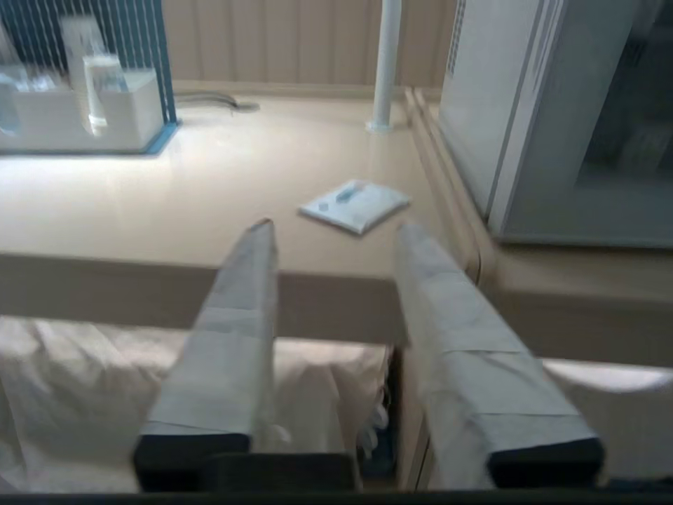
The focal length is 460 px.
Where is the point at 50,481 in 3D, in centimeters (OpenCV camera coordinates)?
(-51.0, 40.8, 75.4)

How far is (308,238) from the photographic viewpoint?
523mm

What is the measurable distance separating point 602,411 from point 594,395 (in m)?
0.03

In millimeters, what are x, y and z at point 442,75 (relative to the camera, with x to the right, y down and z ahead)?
(232, -396, 1045)

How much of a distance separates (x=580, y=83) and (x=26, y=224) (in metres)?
0.62

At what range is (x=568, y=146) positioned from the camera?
0.47 metres

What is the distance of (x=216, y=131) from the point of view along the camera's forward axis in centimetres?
84.0

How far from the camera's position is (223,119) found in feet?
2.95

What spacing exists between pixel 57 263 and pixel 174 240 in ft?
0.42

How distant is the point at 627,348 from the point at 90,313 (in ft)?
1.98

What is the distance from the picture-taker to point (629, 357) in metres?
0.52

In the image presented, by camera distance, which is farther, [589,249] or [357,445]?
[357,445]

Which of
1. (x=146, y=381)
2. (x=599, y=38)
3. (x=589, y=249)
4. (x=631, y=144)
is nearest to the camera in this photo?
(x=599, y=38)

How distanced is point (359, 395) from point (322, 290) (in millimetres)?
341

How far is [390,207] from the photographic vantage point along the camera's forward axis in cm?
58.7

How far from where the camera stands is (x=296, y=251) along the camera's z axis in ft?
1.65

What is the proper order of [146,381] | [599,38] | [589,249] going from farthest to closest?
[146,381] → [589,249] → [599,38]

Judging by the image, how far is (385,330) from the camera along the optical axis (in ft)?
1.68

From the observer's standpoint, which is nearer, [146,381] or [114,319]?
[114,319]

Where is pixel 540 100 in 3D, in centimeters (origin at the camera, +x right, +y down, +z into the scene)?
(18.9, -14.1, 44.3)

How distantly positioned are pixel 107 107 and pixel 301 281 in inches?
18.27

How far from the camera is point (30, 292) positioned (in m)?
0.50

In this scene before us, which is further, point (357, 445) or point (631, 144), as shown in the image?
point (357, 445)
